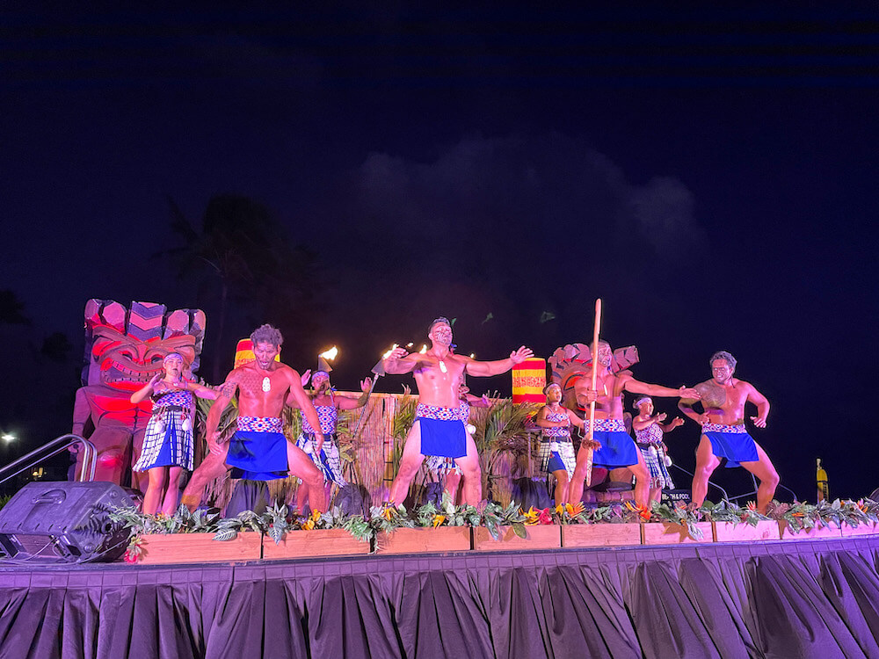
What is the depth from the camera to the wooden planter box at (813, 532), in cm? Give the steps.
Edges: (780, 530), (841, 530)
True span across the view ≈ 37.1 cm
Span in pixels = 841 − 780 = 61 px
Focal length ≈ 620 px
Depth = focal length × true span ÷ span in pixels = 620 × 37.1 ÷ 61 = 377.1 cm
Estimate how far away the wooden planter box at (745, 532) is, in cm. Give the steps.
Edges: (713, 532), (778, 530)
True span across the view ≈ 38.1 cm
Span in pixels = √((778 − 713)² + (532 − 530)²) = 65 px
Depth = focal length × true span ÷ span in pixels = 620 × 38.1 ÷ 65 = 363.4 cm
